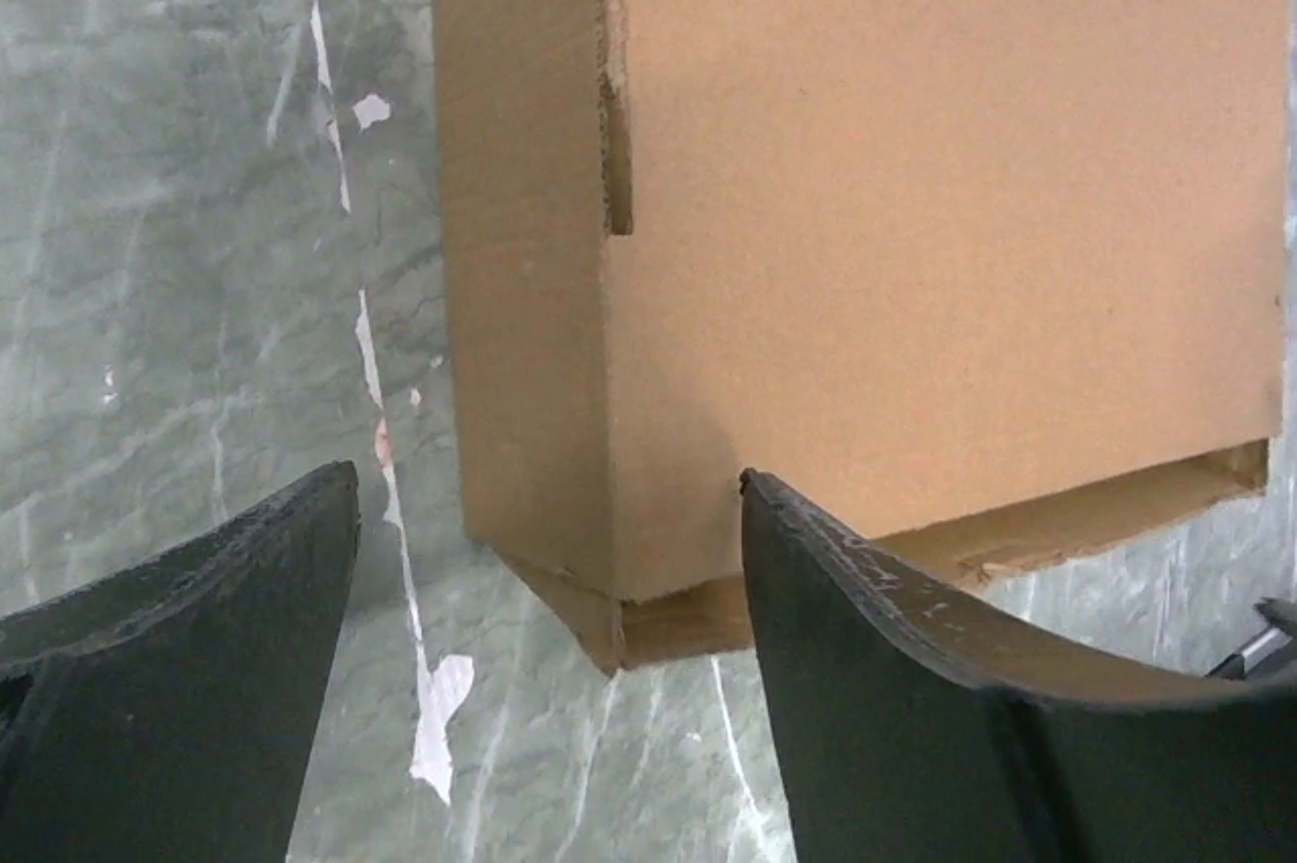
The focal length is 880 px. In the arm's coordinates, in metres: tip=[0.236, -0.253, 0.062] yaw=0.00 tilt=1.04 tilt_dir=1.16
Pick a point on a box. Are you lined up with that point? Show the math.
Box: pixel (862, 128)
Spot straight below the gripper: (427, 465)
Error right in the picture ≈ 0.061 m
Error up in the picture ≈ 0.069 m
Picture right, in the arm's axes = (cos(yaw), sin(yaw)) = (cos(0.00), sin(0.00)) = (1.000, 0.000)
Picture up, in the arm's axes = (-sin(yaw), cos(yaw)) = (0.000, 1.000)
Move = error right × picture right + error up × picture up = 0.061 × (1.000, 0.000) + 0.069 × (0.000, 1.000) = (0.061, 0.069) m
Target = tip + move = (0.236, -0.253) + (0.061, 0.069) = (0.297, -0.184) m
Length of the move = √(0.061² + 0.069²) = 0.092 m
Lined up (within 0.02 m)? 0.092 ≥ 0.02, so no
